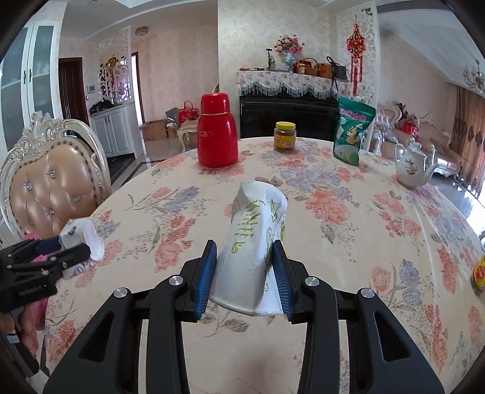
Query: which is tinier in reality, the yellow-lidded jar or the red thermos?
Result: the yellow-lidded jar
Query: Moving the red thermos toward the green snack bag at pixel (352, 133): is that a move to the left or to the right in this view?
Result: right
